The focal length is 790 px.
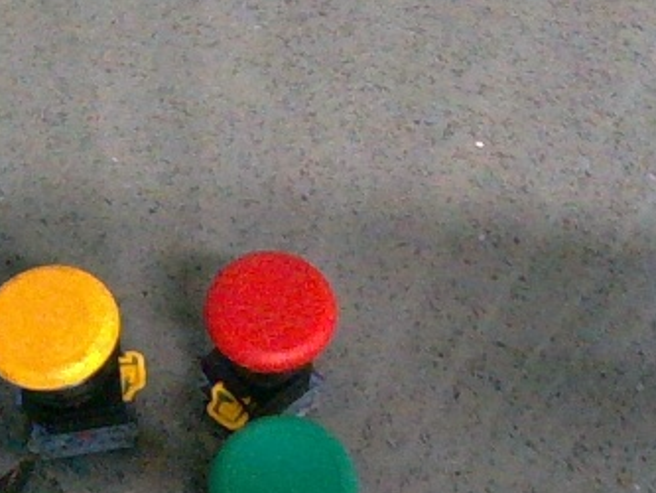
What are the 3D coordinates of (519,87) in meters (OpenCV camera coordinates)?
(0.089, -0.074, 0.383)

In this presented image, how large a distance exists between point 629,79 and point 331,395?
0.229m

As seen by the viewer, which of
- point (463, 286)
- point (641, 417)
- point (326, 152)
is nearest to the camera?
point (641, 417)

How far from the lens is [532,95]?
1.250ft

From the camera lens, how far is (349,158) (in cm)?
34.6

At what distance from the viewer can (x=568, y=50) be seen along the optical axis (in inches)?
15.84

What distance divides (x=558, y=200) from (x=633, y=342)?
0.071 metres

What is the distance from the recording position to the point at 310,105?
36.1 cm

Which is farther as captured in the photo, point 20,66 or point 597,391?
point 20,66

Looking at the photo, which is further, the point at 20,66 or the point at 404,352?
the point at 20,66

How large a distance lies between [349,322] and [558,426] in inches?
3.32

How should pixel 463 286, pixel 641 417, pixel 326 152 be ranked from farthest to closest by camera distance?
pixel 326 152
pixel 463 286
pixel 641 417

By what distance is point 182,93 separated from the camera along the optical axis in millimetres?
358

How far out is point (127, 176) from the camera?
328mm

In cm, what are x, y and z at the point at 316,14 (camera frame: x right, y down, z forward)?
(-0.6, -11.2, 39.7)

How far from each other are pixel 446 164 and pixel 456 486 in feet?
0.478

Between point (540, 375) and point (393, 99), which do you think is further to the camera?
point (393, 99)

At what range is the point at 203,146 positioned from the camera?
341mm

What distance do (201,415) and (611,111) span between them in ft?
0.792

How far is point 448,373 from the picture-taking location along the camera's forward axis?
288 mm

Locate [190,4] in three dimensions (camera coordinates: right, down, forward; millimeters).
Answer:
(-67, -117, 392)

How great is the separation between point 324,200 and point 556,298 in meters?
0.102

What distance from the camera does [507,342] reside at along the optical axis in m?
0.299
